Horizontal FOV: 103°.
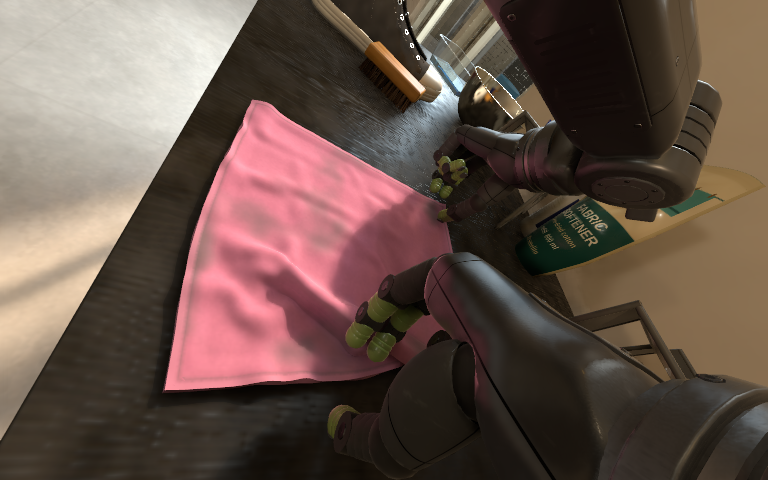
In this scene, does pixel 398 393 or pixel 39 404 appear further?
pixel 39 404

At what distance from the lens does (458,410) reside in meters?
0.088

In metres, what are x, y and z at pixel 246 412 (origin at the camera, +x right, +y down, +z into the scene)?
(-0.078, 0.098, 0.175)

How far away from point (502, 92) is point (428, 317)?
26.71 inches

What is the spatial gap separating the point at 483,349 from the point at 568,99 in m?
0.151

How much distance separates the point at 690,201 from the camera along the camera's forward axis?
36.9cm

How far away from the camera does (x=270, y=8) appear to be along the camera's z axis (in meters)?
0.441

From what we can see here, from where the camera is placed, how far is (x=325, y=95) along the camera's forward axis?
408 millimetres

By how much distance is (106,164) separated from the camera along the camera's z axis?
89.5 cm

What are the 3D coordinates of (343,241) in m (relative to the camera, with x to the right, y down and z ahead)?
(-0.037, 0.001, 0.284)

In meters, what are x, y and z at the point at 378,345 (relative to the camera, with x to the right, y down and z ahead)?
(-0.003, 0.066, 0.194)

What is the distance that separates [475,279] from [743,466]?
74 millimetres

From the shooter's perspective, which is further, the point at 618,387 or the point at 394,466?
the point at 394,466

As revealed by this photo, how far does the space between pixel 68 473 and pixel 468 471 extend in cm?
24.3

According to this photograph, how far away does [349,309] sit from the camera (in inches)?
8.93

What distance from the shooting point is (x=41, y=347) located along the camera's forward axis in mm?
635

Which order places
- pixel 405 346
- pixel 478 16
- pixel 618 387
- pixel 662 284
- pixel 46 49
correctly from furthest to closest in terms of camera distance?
1. pixel 478 16
2. pixel 46 49
3. pixel 662 284
4. pixel 405 346
5. pixel 618 387

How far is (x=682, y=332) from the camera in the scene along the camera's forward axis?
0.443 m

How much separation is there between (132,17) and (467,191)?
1.584 m

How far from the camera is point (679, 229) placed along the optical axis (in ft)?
1.586

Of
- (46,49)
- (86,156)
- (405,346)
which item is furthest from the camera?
(46,49)

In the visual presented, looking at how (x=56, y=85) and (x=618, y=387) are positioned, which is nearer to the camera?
(x=618, y=387)

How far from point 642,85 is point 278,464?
0.266m
